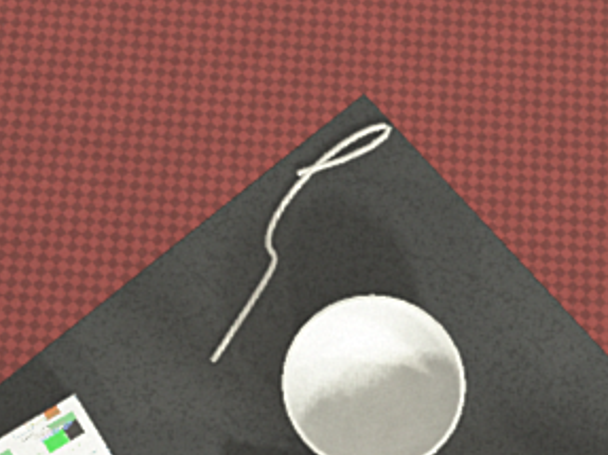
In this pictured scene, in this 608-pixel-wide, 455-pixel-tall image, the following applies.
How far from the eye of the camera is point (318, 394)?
1201 mm

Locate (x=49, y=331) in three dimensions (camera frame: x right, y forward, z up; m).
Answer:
(-0.331, 1.996, -0.135)

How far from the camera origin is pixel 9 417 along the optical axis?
1190mm

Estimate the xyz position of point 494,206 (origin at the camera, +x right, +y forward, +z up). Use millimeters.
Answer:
(257, 2081, 28)

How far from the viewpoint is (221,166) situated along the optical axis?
208.0 cm

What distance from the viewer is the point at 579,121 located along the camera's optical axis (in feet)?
6.975

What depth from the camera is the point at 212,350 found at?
47.84 inches

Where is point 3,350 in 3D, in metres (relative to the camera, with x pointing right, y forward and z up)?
(-0.390, 1.985, -0.159)

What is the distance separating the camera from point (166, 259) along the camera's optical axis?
1.237 metres

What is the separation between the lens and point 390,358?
1.215m

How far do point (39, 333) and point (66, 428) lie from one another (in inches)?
33.43

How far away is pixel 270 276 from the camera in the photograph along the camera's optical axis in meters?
1.234

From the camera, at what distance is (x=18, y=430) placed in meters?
1.159
